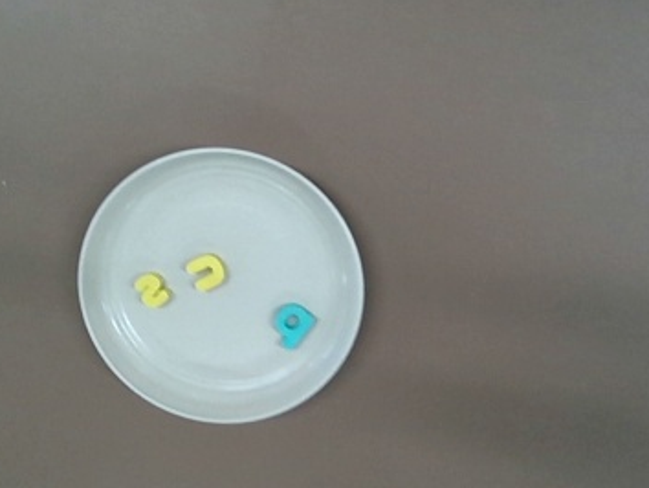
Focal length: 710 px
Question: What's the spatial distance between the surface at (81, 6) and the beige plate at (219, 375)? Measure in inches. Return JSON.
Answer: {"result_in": 10.9}

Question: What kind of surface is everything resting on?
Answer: It is a plain, smooth-looking brownish-grey surface.

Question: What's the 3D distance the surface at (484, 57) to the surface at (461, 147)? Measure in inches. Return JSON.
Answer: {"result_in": 2.4}

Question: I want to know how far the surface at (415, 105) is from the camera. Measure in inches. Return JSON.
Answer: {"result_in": 19.1}

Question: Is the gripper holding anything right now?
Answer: No, nothing is seen being held.

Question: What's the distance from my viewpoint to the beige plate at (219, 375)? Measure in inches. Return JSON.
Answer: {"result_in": 20.7}

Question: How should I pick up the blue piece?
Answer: Pinch it gently by its outer edges.

